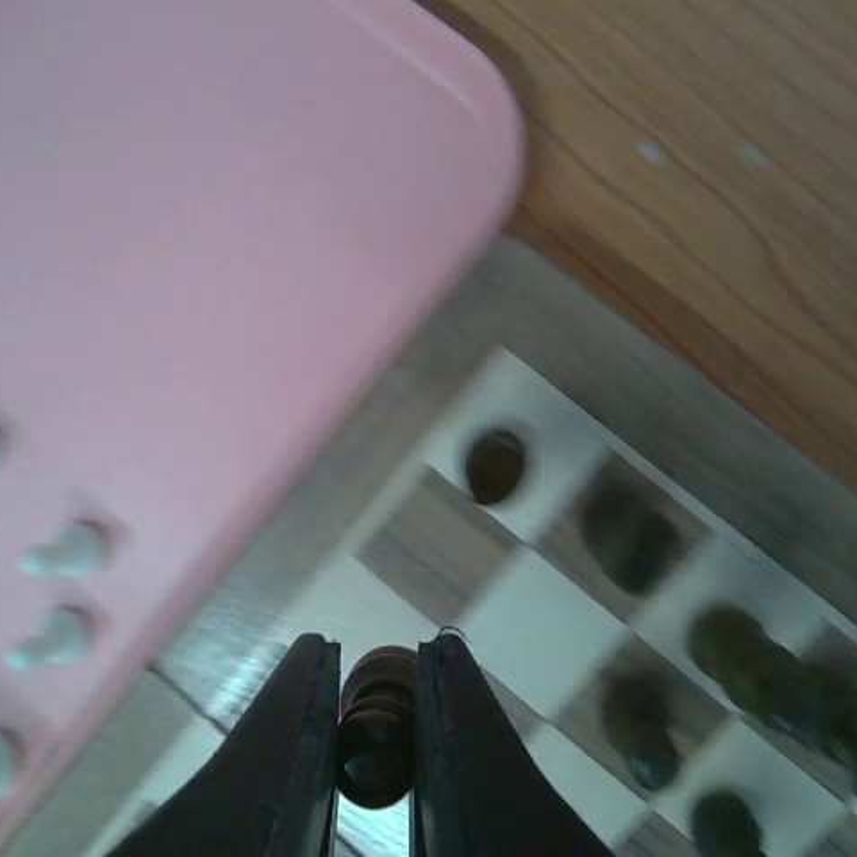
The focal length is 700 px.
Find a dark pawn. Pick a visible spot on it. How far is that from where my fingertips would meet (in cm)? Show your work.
Where the fingertips would meet: at (381, 675), depth ≈ 9.5 cm
Dark pawn: at (636, 718), depth ≈ 14.9 cm
Ahead = object depth - fingertip depth = 14.9 - 9.5 = 5.4 cm
Right of the fingertips ≈ 5.5 cm
Down from the fingertips ≈ 2.9 cm
Straight-line distance = sqrt(ahead^2 + right^2 + down^2) = sqrt(5.4^2 + 5.5^2 + 2.9^2) = 8.2 cm
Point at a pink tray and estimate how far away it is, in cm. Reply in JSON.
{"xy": [136, 232], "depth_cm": 20.5}
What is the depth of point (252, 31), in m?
0.198
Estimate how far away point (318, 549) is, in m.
0.175
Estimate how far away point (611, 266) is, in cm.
18.5
